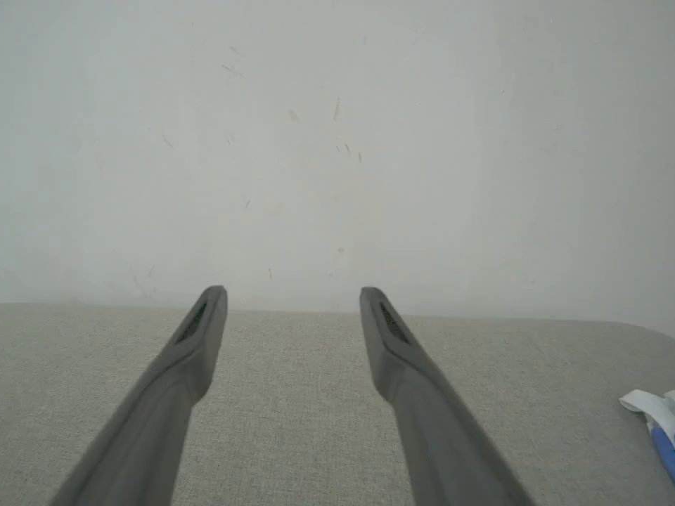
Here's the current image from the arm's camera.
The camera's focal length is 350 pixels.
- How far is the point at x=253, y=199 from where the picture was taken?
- 538 mm.
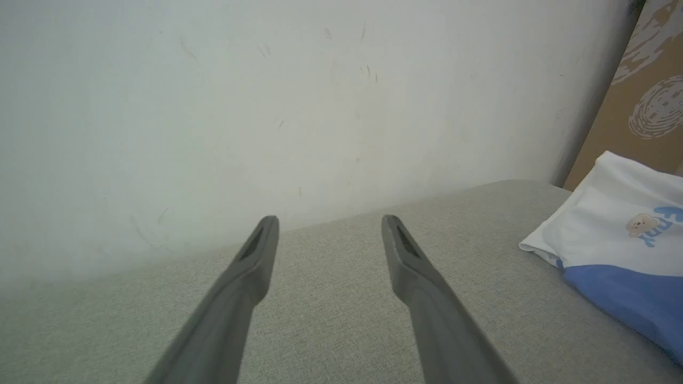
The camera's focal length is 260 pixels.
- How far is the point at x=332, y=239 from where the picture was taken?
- 328 mm.
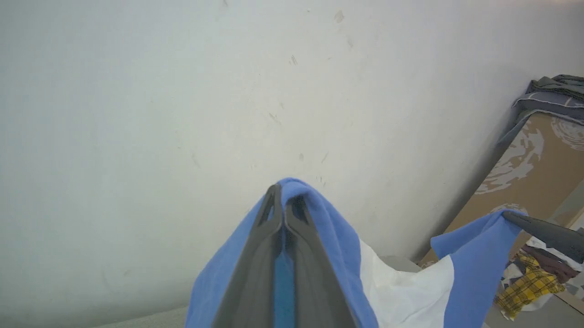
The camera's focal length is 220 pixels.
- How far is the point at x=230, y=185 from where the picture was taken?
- 372 mm.
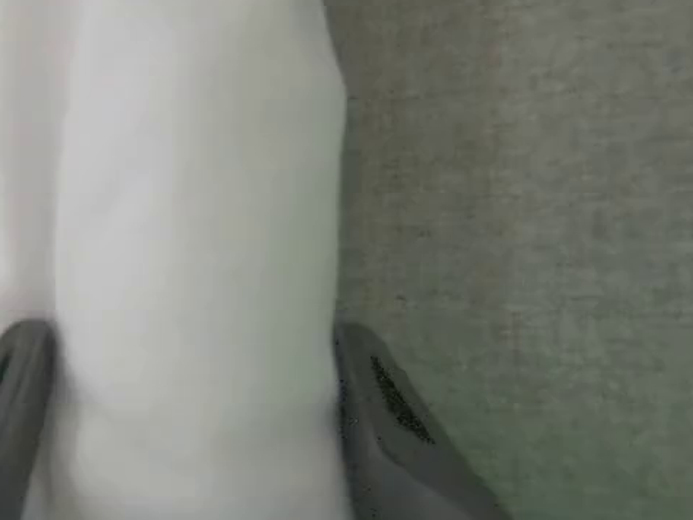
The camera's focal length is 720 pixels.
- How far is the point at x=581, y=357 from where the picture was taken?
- 109 mm.
